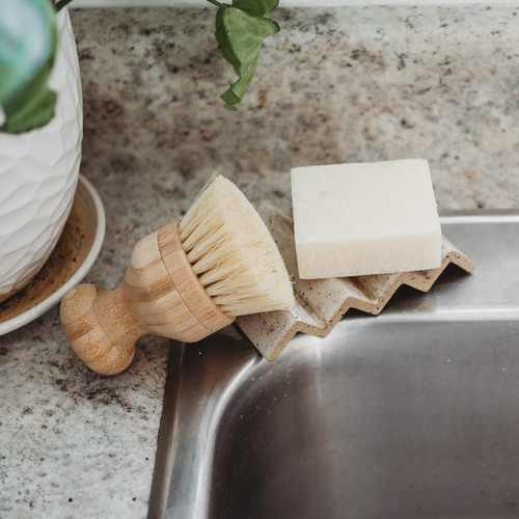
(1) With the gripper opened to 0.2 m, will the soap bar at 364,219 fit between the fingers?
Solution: yes
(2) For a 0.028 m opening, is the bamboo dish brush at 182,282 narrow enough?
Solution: no
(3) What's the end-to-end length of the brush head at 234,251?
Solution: 0.065 m
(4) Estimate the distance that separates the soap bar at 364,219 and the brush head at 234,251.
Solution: 0.090 m
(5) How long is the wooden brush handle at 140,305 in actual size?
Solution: 0.069 m
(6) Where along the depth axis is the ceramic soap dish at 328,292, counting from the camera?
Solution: 0.525 m
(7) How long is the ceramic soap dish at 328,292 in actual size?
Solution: 0.128 m
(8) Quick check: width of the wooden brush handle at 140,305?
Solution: 0.042 m
